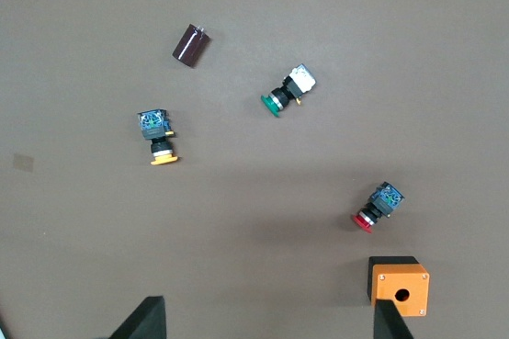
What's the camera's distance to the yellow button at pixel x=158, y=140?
51.7 cm.
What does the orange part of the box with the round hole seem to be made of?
It seems to be made of plastic.
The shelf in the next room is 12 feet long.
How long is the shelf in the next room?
12 feet
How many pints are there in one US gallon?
There are 8 pints in one US gallon.
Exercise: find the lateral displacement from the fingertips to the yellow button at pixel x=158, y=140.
18.7 cm left.
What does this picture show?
Several push-button switches with yellow, green and red ends, a dark brown cylinder and an orange and black box with a hole are spread out on a plain grey-brown surface, with dark gripper fingers at the bottom edge.
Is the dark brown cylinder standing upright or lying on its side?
It is lying on its side.
